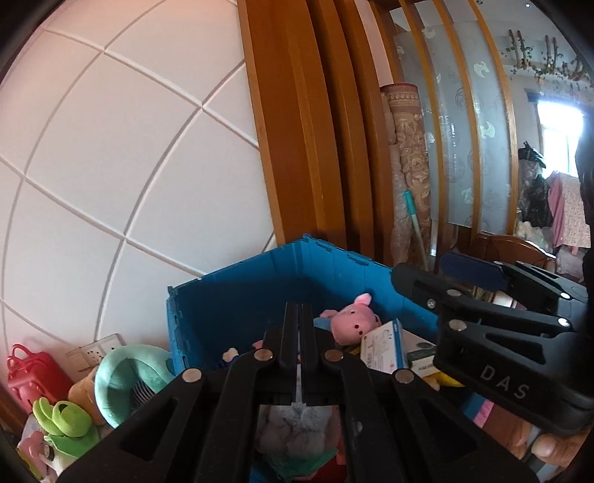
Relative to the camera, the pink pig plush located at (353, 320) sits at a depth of 40.5 cm.
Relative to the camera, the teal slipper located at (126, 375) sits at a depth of 35.7 cm.
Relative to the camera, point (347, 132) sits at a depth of 64.7 cm.
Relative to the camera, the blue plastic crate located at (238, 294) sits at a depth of 58.8 cm.
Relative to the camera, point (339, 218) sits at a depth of 70.8 cm.
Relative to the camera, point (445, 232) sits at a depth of 110.7 cm.
